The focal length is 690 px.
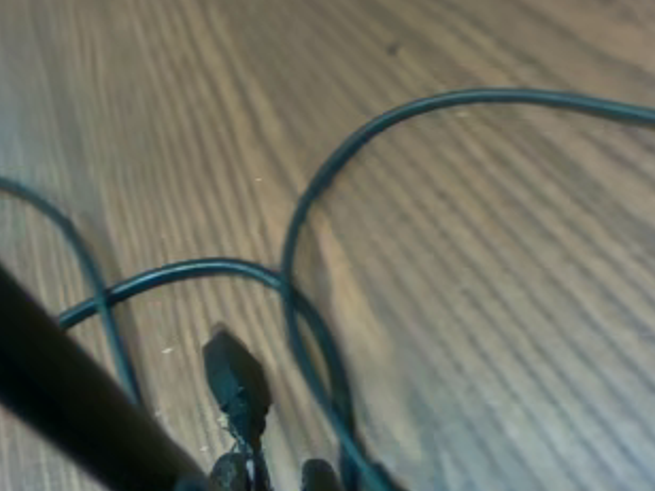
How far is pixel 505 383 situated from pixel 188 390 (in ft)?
0.305

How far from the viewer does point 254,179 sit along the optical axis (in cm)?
24.0

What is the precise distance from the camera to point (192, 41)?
282 millimetres

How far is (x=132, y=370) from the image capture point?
0.217 meters

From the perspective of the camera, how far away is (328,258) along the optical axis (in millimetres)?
217

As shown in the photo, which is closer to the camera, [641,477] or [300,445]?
[641,477]

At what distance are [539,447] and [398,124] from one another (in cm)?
11.1

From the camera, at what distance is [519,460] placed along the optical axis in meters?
0.175

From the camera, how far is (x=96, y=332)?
229mm

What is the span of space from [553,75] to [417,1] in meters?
0.062

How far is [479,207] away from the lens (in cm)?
21.0

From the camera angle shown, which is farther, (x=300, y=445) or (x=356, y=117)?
(x=356, y=117)

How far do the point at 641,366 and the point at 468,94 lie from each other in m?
0.100

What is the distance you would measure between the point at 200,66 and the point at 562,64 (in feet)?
0.444

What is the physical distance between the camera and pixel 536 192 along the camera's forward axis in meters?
0.207

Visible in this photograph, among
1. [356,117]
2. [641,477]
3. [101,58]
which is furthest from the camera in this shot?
[101,58]

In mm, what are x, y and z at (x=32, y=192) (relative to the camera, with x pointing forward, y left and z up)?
(267, 117, 21)

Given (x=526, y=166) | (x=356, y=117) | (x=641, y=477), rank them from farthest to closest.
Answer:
(x=356, y=117), (x=526, y=166), (x=641, y=477)

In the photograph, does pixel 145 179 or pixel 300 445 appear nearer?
pixel 300 445

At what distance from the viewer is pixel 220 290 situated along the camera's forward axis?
8.78 inches

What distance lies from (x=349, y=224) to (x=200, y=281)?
0.053 metres

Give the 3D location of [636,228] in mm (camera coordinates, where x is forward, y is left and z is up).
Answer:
(194, -85, 5)

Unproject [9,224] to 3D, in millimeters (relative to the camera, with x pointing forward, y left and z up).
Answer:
(265, 125, 8)
